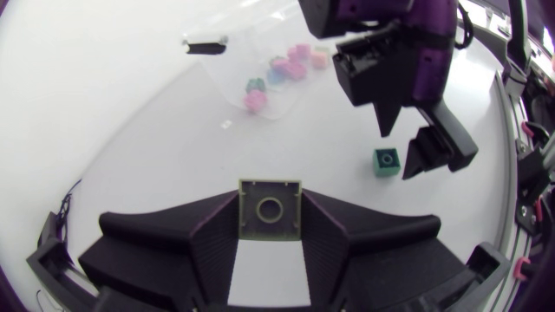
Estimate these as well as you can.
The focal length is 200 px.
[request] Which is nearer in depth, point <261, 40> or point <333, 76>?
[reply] point <261, 40>
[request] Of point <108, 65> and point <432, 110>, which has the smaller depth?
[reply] point <432, 110>
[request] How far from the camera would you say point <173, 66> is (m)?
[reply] 0.58 meters
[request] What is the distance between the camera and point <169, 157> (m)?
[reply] 0.36 meters
